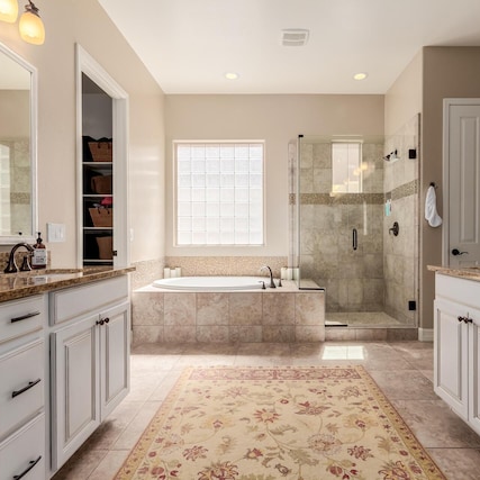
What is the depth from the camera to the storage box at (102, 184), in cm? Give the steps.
Edge pixels: (90, 184), (112, 184)
Real size parallel to the image plane ~ 21.2 cm
Apparent size = 112 - 90 = 22 px
Focal length ~ 360 px
Depth = focal length * real size / apparent size = 360 * 21.2 / 22 = 346.9 cm
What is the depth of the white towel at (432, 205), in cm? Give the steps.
Edge pixels: (428, 185), (437, 227)
Real size parallel to the image plane ~ 40.4 cm
Apparent size = sqrt((437 - 428)**2 + (227 - 185)**2) = 43 px
Depth = focal length * real size / apparent size = 360 * 40.4 / 43 = 338.2 cm
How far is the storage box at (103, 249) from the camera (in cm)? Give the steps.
Edge pixels: (104, 236), (104, 260)
Real size parallel to the image plane ~ 24.0 cm
Apparent size = 260 - 236 = 24 px
Depth = focal length * real size / apparent size = 360 * 24.0 / 24 = 360.0 cm
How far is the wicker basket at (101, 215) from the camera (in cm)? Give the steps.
Edge pixels: (89, 214), (112, 214)
Real size parallel to the image plane ~ 22.9 cm
Apparent size = 112 - 89 = 23 px
Depth = focal length * real size / apparent size = 360 * 22.9 / 23 = 358.4 cm
